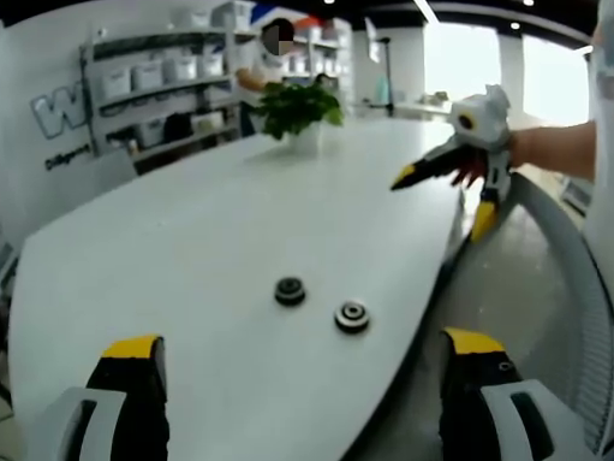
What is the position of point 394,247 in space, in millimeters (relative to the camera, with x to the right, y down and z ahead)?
(153, 30, 428)

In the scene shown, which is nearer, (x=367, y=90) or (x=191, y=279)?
(x=191, y=279)

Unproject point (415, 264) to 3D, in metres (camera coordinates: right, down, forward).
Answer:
(0.174, 0.055, 0.385)

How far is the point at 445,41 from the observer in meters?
3.416

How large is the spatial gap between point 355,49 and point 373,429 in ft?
18.618

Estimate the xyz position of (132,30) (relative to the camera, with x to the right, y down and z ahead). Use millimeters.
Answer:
(-1498, -1709, 1302)

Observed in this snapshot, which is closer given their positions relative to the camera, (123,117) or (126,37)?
(126,37)

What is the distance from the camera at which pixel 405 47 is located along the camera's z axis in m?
3.930

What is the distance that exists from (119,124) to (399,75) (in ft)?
16.197

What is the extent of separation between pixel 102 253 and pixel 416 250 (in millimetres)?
673

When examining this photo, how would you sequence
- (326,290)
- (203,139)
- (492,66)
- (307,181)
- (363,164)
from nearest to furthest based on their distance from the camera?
(326,290), (307,181), (363,164), (203,139), (492,66)

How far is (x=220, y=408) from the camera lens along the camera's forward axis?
0.688 ft

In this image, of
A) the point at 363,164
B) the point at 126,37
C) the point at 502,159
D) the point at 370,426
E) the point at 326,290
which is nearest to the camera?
the point at 370,426

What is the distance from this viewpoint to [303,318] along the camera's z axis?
31.6cm

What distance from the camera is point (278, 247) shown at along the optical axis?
1.490 ft

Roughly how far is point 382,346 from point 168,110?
291.8 centimetres

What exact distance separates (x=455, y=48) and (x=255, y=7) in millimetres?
3740

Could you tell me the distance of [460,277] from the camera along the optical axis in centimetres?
35.0

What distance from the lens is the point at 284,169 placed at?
0.838 m

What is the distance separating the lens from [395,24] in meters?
3.748

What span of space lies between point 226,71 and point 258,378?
2.819 meters

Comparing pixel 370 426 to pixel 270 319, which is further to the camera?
pixel 270 319

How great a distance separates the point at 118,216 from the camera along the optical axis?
2.091 ft
